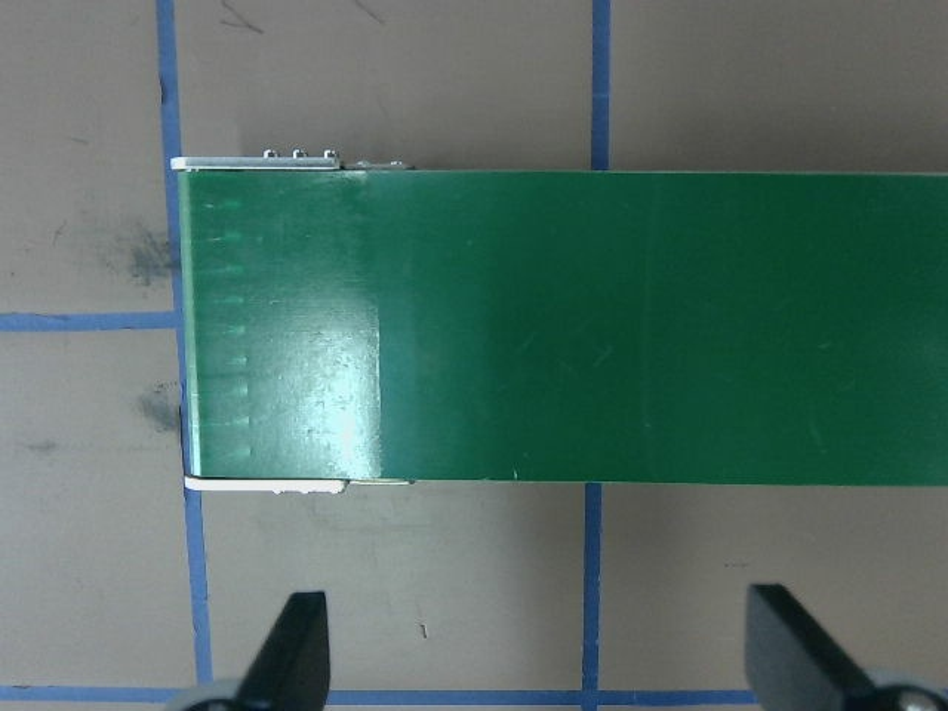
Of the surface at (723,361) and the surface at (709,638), the surface at (709,638) is lower.
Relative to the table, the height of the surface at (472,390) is 7 cm.
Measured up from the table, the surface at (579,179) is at 7 cm.
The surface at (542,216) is 7 cm above the table.
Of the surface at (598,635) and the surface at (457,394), the surface at (457,394) is higher.
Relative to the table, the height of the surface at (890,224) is 7 cm.
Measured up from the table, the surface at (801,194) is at 7 cm.
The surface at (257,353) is 7 cm above the table.
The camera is 40 cm above the table.
